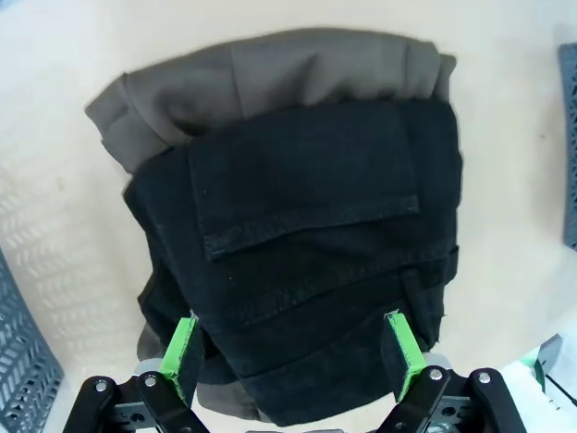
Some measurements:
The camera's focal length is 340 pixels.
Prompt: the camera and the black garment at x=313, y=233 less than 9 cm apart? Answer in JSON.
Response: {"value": false}

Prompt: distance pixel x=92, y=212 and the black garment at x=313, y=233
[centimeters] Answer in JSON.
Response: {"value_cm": 19.9}

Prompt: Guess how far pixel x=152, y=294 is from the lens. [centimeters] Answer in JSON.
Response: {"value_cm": 21.2}

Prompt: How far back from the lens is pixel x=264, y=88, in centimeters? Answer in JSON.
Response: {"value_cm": 18.2}

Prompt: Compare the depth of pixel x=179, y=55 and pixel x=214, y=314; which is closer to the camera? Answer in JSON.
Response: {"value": "pixel x=214, y=314"}

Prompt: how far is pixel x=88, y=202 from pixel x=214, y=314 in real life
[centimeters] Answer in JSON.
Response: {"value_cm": 16.9}

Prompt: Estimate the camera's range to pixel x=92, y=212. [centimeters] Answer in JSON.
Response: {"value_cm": 25.2}

